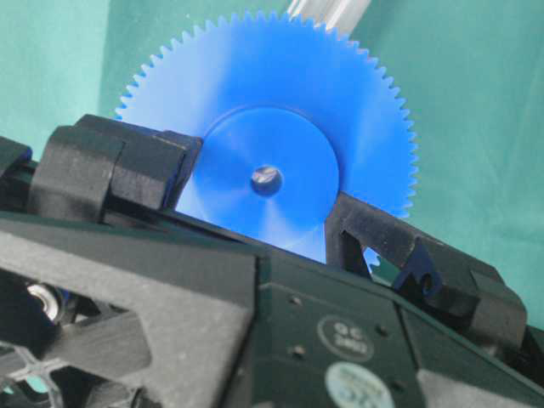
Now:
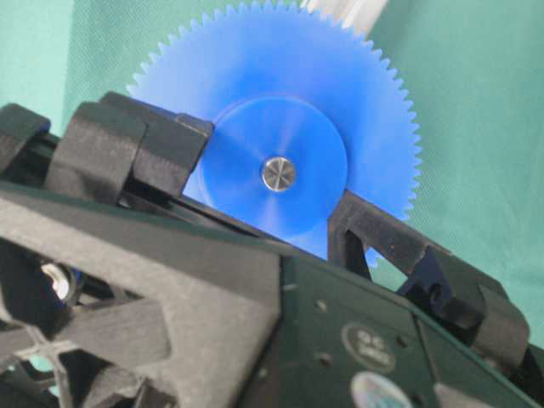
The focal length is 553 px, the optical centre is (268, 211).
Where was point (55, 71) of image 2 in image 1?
[92, 15]
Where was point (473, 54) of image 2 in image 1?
[461, 40]
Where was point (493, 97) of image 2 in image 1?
[473, 79]
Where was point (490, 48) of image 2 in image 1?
[476, 37]
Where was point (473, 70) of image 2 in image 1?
[460, 54]
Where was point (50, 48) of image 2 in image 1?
out of view
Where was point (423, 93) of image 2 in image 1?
[416, 69]
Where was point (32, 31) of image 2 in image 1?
out of view
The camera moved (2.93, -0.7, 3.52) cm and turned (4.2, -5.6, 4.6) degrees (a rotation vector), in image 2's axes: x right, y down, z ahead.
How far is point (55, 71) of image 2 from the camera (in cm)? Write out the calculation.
In image 1: (92, 15)
Lens distortion: small
Corrected for the turn = (92, 15) rotated by (-4.2, 5.6, -4.6) degrees = (140, 76)
Parallax in x = 140 - 55 = 85 px
Pixels from centre = 140 - 268 = -128 px
Depth = (focal length * move right - pixels from centre * move ahead) / parallax = (553 * 2.93 - (-128) * 3.52) / 85 = (1620.29 - (-450.56)) / 85 = 2070.85 / 85 = 24.4 cm
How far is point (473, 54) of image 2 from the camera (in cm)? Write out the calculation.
In image 1: (461, 40)
Lens distortion: small
Corrected for the turn = (461, 40) rotated by (-4.2, 5.6, -4.6) degrees = (506, 61)
Parallax in x = 506 - 473 = 33 px
Pixels from centre = 506 - 268 = 238 px
Depth = (focal length * move right - pixels from centre * move ahead) / parallax = (553 * 2.93 - 238 * 3.52) / 33 = (1620.29 - 837.76) / 33 = 782.53 / 33 = 23.7 cm
